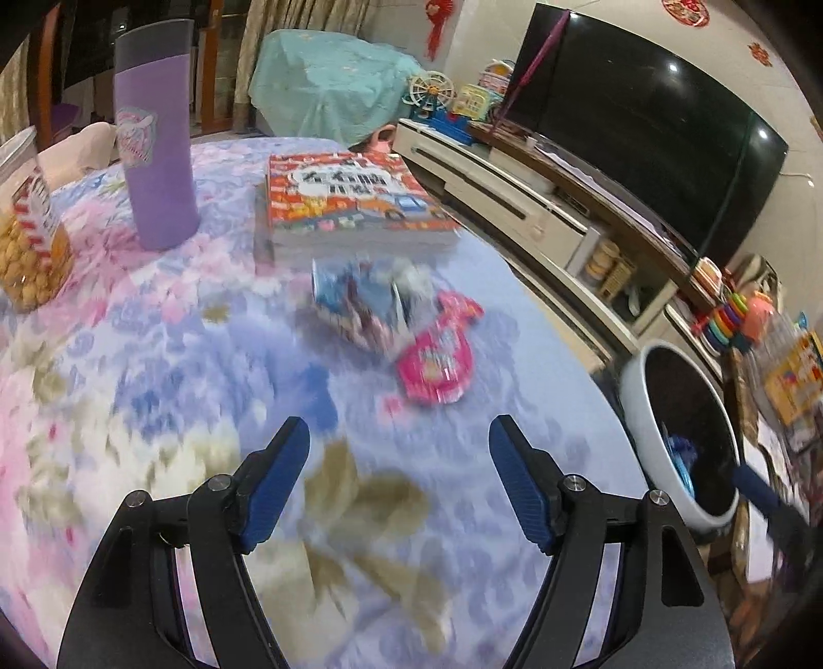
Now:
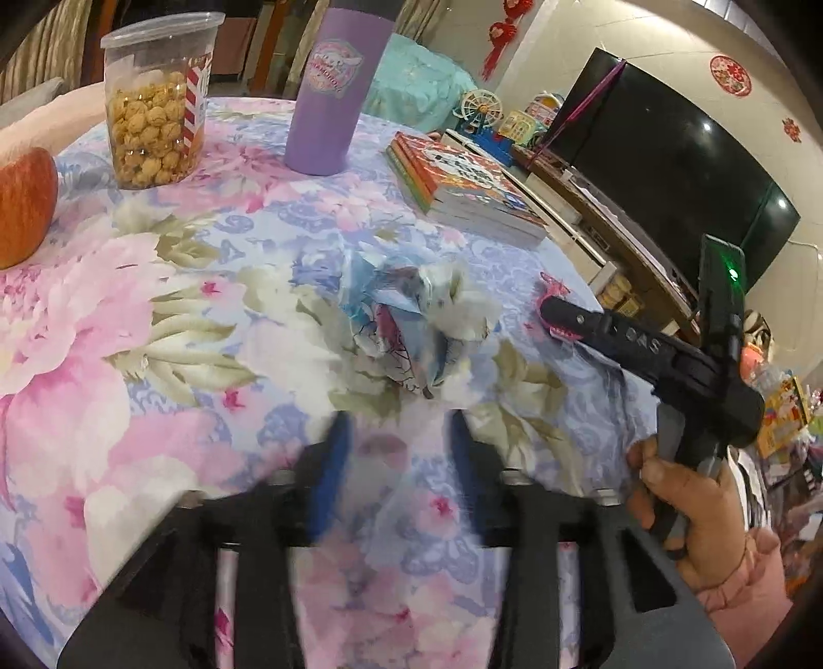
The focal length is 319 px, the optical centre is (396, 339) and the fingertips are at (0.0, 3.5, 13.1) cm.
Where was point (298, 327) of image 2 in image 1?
[105, 466]
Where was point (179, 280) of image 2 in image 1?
[37, 424]
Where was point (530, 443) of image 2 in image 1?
[349, 588]
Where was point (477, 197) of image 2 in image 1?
[337, 222]
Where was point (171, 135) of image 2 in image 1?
[28, 262]
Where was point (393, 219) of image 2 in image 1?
[224, 290]
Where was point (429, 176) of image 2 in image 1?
[274, 214]
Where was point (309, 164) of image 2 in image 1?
[160, 237]
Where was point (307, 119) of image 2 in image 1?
[137, 195]
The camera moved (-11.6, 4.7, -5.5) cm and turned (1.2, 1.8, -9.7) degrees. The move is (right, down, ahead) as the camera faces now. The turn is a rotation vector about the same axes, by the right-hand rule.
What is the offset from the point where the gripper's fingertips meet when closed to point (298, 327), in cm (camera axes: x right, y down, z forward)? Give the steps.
Match in image 1: (105, 466)
Lens distortion: too large to triangulate
Depth by eye: about 15.2 cm
Right of the camera = (x - centre x) * depth / focal length = (298 - 396) * 15.2 / 319 = -4.7 cm
Down from the camera = (y - centre y) * depth / focal length = (327 - 339) * 15.2 / 319 = -0.6 cm
Offset = (right, down, depth) - fingertips = (-4.7, -0.6, 15.2) - (0.0, 3.5, 13.1) = (-4.7, -4.1, 2.1) cm
Would the fingertips close on that exact spot? no
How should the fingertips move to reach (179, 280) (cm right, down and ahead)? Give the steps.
Match in image 1: (37, 424)
Lens distortion: too large to triangulate
Depth by eye: about 14.3 cm
Right of the camera: about -11.9 cm
Down from the camera: about -3.2 cm
Offset = (right, down, depth) - fingertips = (-11.9, -3.2, 14.3) - (0.0, 3.5, 13.1) = (-11.9, -6.7, 1.2) cm
Would the fingertips close on that exact spot? no
